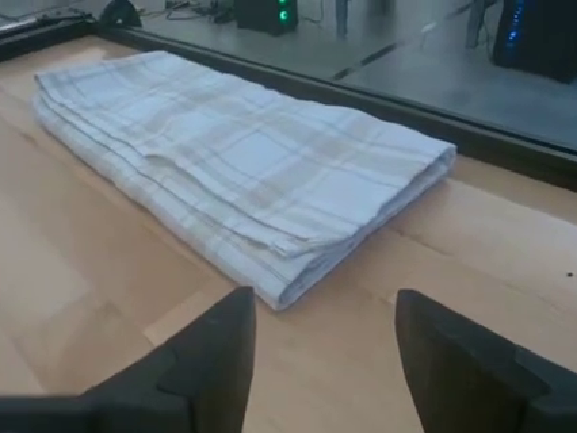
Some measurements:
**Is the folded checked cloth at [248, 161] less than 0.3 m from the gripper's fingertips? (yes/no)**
yes

